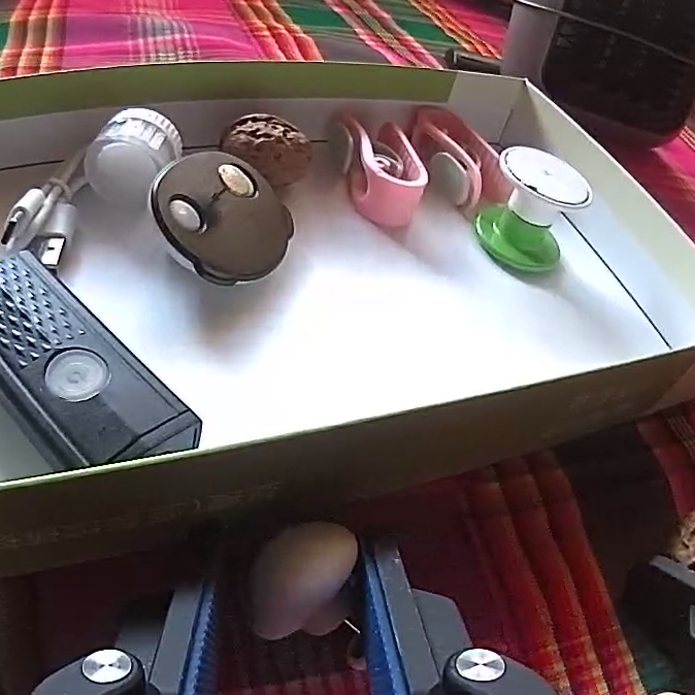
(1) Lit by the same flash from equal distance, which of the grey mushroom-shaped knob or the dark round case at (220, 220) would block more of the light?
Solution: The dark round case.
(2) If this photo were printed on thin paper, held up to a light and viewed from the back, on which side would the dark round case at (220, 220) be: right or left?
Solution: Right.
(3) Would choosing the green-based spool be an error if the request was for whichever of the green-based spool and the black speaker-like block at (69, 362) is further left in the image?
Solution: Yes.
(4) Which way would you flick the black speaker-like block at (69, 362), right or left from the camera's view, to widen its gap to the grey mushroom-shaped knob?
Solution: Left.
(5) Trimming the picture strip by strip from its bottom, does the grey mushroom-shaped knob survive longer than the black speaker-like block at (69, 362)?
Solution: No.
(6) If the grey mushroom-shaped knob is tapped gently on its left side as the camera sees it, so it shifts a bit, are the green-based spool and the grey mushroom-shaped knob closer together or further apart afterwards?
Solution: Closer together.
